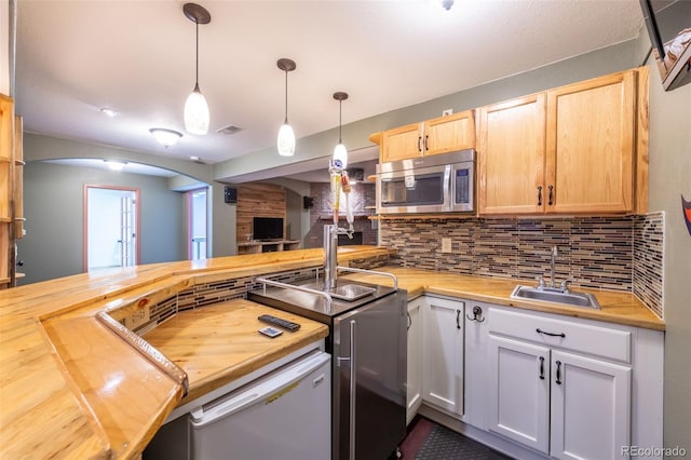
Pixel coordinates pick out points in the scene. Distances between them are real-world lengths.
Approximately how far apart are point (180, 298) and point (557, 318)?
1.90 metres

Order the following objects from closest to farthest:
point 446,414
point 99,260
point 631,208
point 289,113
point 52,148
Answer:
point 631,208, point 446,414, point 289,113, point 52,148, point 99,260

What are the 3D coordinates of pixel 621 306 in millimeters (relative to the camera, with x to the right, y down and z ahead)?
(1451, 401, 1488)

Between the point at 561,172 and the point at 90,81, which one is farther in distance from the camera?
the point at 90,81

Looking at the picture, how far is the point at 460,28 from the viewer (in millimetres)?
1587

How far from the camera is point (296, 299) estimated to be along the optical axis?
4.76 ft

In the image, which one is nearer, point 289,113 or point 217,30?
point 217,30

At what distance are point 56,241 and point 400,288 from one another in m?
6.28

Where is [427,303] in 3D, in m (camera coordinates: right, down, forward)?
(0.56, 0.50, 1.93)

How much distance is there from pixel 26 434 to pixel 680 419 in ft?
6.17

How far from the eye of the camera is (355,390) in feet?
4.21

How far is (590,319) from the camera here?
1.40 metres

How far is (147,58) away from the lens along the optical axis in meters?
1.91

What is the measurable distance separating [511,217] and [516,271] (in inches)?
18.5

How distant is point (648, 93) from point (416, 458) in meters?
2.36

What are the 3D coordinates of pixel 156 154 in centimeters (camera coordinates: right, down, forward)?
(-295, -117, 441)

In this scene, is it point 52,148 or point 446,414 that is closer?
point 446,414

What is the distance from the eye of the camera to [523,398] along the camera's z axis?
5.16 feet

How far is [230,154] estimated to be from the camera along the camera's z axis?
14.7ft

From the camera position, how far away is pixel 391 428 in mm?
1539

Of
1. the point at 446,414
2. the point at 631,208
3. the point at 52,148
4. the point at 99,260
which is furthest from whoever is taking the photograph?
the point at 99,260

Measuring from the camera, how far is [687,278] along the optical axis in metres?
1.05

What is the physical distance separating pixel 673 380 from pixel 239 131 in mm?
3872
